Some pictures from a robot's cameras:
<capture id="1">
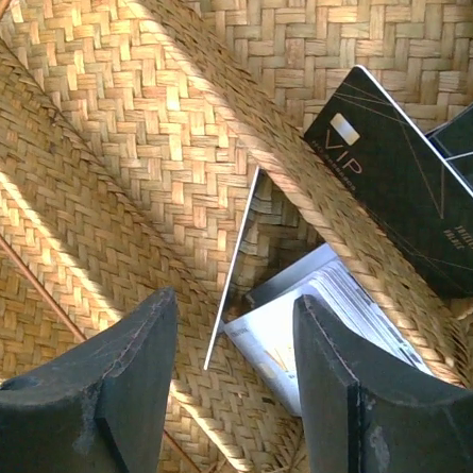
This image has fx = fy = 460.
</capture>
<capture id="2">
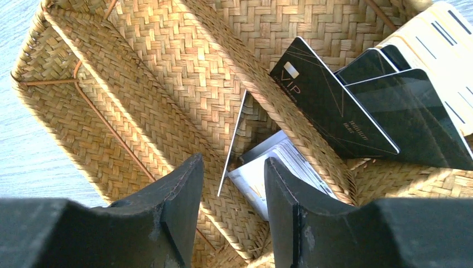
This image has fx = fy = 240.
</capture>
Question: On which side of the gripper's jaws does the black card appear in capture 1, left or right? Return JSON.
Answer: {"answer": "right"}

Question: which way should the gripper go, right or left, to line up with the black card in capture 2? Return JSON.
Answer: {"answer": "right"}

